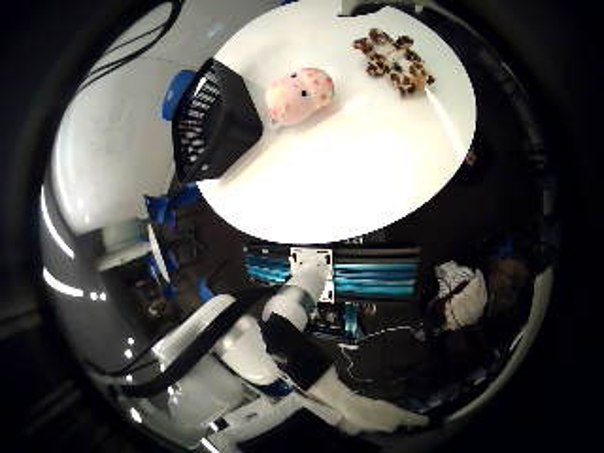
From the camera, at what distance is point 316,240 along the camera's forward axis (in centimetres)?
33.1

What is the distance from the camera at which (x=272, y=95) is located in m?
0.203

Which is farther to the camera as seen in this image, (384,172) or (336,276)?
(336,276)

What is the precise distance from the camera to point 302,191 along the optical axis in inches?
12.65

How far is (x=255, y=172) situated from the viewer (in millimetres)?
372

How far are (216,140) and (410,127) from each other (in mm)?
389

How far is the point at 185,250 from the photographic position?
2657 millimetres

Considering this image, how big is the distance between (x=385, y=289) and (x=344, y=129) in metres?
0.415

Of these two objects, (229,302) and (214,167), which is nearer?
(229,302)

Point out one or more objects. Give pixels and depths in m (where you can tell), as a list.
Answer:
- black container (214,117): 0.406 m
- spotted toy (393,63)
- pink toy (299,95): 0.195 m
- round white desk (359,180): 0.262 m

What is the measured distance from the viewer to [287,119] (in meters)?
0.242

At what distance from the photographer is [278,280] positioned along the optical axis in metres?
0.503

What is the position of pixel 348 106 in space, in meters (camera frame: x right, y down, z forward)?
(0.100, -0.241, 0.233)

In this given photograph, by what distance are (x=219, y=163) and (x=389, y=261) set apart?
0.529 m

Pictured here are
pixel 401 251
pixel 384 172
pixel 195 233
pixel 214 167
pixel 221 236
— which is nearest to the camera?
pixel 384 172

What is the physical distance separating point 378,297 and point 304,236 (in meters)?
0.283

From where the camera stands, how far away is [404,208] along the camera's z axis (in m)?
0.234

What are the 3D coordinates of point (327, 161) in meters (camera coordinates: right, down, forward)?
(0.058, -0.129, 0.282)
